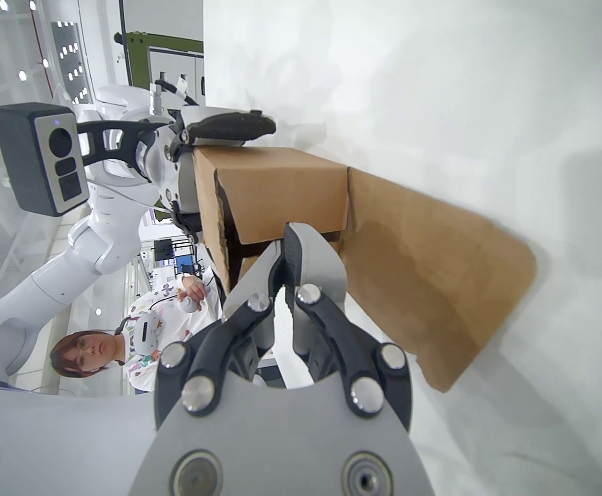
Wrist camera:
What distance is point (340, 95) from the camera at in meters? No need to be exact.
approximately 0.13 m
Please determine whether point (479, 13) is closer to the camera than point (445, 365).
yes
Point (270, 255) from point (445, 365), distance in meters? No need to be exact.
approximately 0.10 m
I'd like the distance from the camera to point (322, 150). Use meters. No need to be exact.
approximately 0.16 m
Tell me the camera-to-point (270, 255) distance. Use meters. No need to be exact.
approximately 0.11 m
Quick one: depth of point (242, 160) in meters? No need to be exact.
approximately 0.13 m
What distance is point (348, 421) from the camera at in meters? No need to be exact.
approximately 0.05 m
